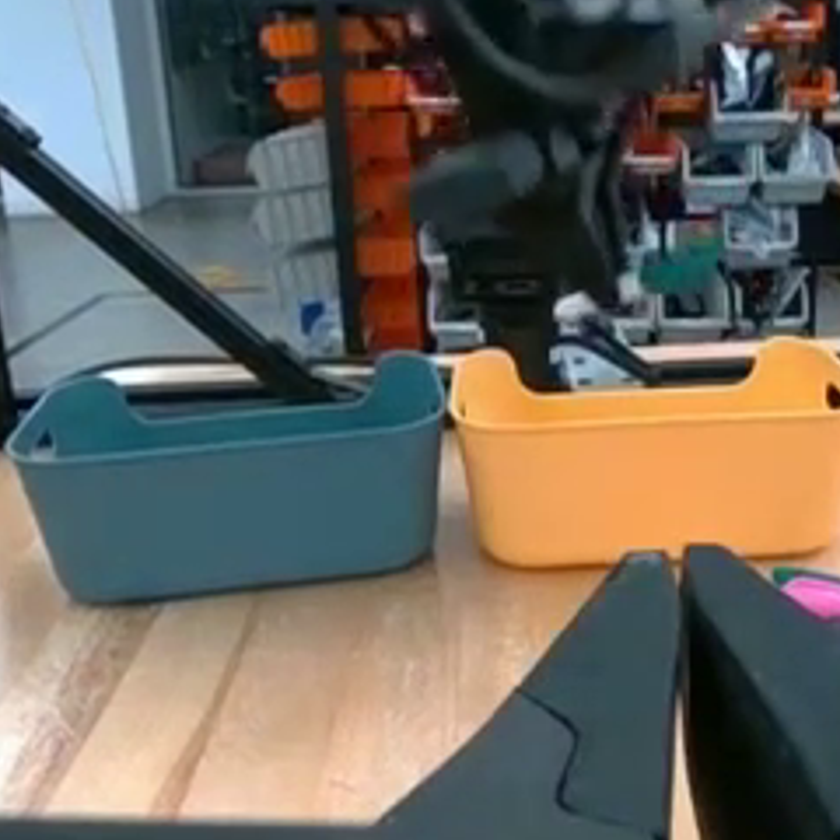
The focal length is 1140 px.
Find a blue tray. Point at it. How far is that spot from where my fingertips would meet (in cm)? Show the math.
Where the fingertips would meet: at (666, 589), depth ~ 10.9 cm
Blue tray: at (204, 502), depth ~ 51.7 cm
Forward = object depth - fingertip depth = 51.7 - 10.9 = 40.8 cm
Right of the fingertips ~ -17.1 cm
Down from the fingertips ~ 3.0 cm
Straight-line distance = sqrt(forward**2 + right**2 + down**2) = sqrt(40.8**2 + (-17.1)**2 + 3.0**2) = 44.3 cm
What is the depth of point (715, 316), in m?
2.408
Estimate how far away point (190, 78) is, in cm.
503.8
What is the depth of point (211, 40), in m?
5.042
